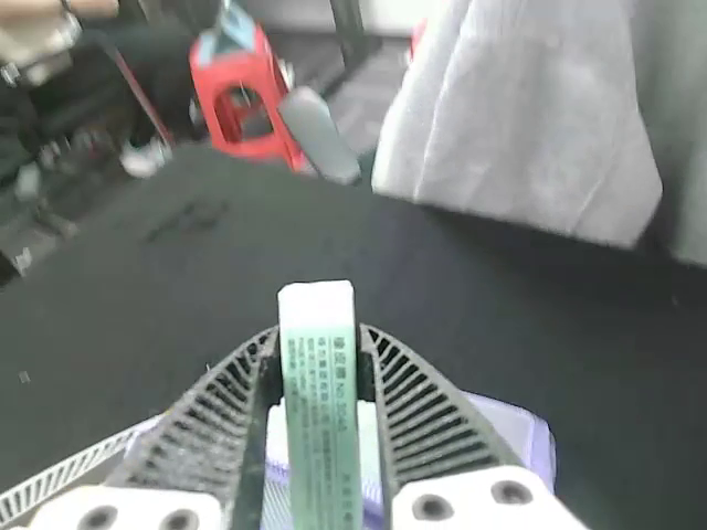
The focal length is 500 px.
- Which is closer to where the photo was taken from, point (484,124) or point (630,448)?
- Point (630,448) is the nearer one.
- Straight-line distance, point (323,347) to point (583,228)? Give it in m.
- They're about 0.435 m apart.
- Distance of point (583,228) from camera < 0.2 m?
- no
